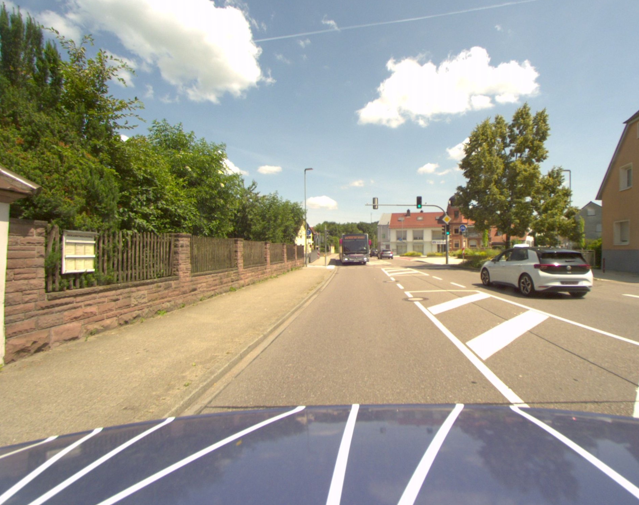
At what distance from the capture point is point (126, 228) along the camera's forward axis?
263 inches

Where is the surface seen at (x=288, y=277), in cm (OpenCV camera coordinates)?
(-152, 137, 1732)

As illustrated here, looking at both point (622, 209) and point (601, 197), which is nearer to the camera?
point (622, 209)

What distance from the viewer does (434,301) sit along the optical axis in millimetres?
9016

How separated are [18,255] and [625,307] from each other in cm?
1285

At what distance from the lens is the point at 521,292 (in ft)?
29.0

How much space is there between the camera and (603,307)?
7529mm

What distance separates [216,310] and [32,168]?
15.0ft

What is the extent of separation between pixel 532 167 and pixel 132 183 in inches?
863

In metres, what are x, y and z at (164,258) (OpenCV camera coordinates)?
(-3.55, 0.13, 7.74)

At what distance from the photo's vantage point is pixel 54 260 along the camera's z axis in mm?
5206

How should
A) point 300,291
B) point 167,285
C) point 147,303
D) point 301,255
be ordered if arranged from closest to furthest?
point 147,303 < point 167,285 < point 300,291 < point 301,255

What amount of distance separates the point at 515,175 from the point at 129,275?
68.2 feet

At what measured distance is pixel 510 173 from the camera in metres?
18.4

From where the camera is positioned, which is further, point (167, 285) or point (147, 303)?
point (167, 285)

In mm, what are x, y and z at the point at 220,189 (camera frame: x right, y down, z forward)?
(-3009, -1992, 10129)

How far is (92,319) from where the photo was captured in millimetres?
5689

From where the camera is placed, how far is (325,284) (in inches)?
564

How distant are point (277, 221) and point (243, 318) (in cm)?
1229

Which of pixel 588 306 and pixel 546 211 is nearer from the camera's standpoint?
pixel 588 306

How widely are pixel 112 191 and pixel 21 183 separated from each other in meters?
1.34

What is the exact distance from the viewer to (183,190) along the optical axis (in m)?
9.21

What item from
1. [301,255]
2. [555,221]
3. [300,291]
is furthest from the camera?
[301,255]
